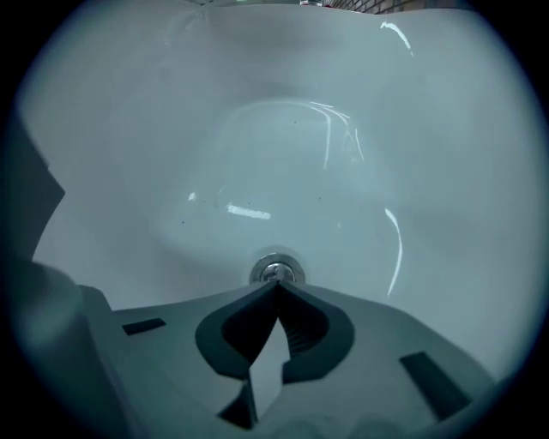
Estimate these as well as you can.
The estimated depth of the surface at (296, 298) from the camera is 0.080 m.
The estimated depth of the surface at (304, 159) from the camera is 0.197 m.
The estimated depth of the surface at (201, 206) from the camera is 0.187 m.
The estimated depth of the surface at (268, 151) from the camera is 0.197 m.
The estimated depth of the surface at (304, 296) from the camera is 0.077 m.
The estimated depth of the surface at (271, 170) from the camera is 0.194 m.
